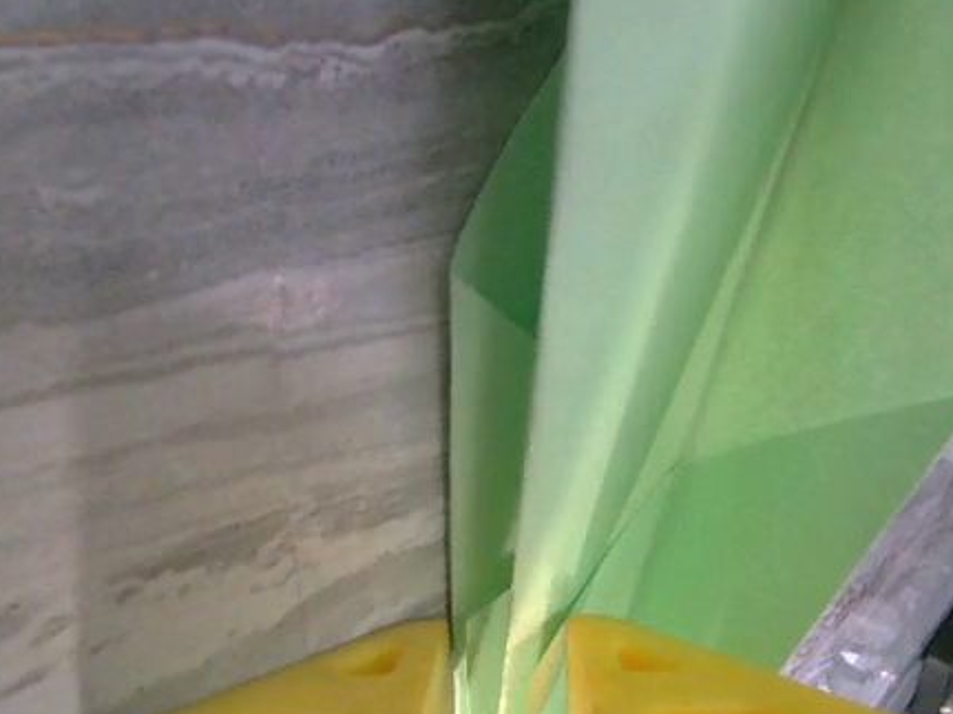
Q1. Report the distance the green paper at (724, 315) lies ahead of the fingertips along the gripper's heading.
A1. Looking down the gripper's axis, the fingertips are behind the green paper at (724, 315) by 2.2 cm.

Q2. Looking at the wrist feed, should the fingers be moved up or down to point at the green paper at (724, 315)?
A2. In the wrist camera frame, the gripper points at the green paper at (724, 315) by going up.

Q3. Relative to my fingertips, how far to the side is the green paper at (724, 315)?
A3. Measured left/right from the fingertips, the green paper at (724, 315) sits 2.5 cm right.

